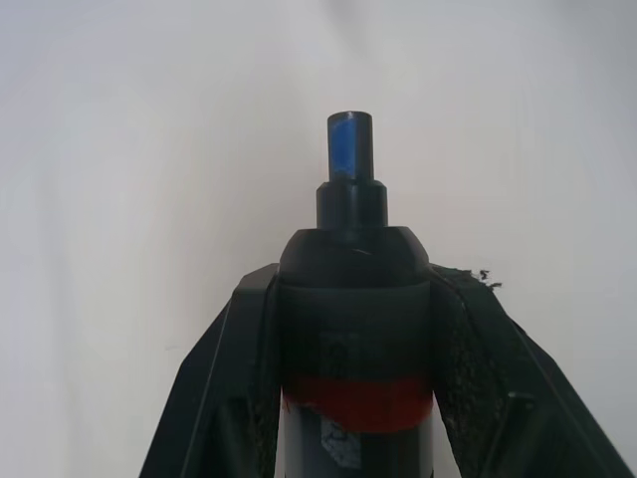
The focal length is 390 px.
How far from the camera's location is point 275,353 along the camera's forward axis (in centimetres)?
7.7

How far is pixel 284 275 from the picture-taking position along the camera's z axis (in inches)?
3.35

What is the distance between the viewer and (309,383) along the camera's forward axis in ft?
0.258

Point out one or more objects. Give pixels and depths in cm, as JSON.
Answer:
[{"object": "electric screwdriver", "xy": [354, 330], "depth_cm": 7.5}]

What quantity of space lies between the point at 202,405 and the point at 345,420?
30 mm

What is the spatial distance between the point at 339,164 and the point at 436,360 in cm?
4.6

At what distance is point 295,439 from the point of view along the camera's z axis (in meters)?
0.083

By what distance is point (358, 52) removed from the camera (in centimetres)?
18.0

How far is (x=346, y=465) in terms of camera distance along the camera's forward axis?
7.6 cm

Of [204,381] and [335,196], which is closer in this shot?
[204,381]

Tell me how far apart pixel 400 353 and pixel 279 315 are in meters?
0.026

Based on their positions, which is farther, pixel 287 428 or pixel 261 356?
pixel 287 428

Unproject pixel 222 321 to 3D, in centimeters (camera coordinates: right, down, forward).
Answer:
(-1.8, 1.5, 7.3)

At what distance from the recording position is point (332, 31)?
0.187 metres

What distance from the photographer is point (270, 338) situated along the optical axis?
0.239 feet

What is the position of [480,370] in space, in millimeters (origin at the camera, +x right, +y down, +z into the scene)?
(26, 21, 63)
